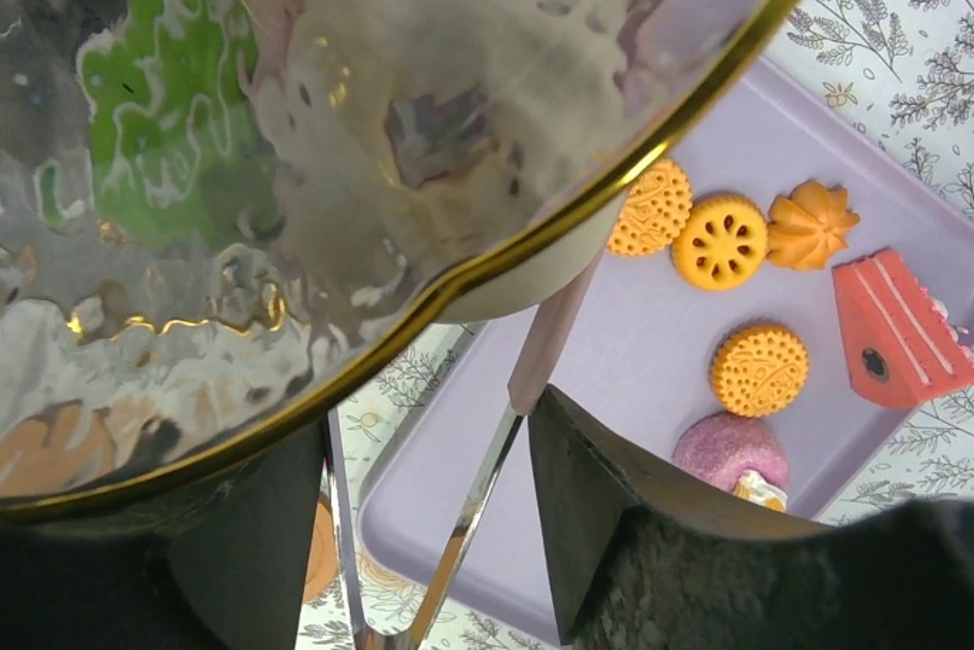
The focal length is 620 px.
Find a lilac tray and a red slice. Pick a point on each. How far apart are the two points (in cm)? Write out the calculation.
Lilac tray: pixel (769, 141), depth ≈ 28.1 cm
Red slice: pixel (909, 359), depth ≈ 28.1 cm
Gap in the image plane ≈ 11.9 cm
Depth gap = 28.1 - 28.1 = 0.0 cm
Distance = sqrt(gap in the image plane^2 + depth gap^2) = sqrt(11.9^2 + 0.0^2) = 11.9 cm
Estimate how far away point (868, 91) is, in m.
0.279
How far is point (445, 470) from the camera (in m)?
0.327
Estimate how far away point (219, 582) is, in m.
0.075
